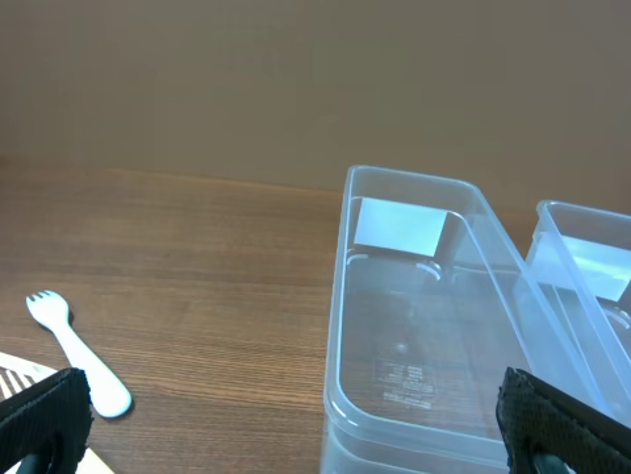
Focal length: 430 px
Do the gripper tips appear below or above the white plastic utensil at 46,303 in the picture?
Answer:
Below
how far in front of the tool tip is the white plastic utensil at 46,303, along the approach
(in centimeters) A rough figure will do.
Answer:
22 cm
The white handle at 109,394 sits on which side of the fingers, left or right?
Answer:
Left
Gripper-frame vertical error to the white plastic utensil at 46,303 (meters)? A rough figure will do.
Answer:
0.13 m down
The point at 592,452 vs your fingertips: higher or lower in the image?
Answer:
Lower
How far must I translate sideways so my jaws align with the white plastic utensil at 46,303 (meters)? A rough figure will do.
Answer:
0.21 m to the left
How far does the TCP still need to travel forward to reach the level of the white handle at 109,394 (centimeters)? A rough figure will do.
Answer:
14 cm
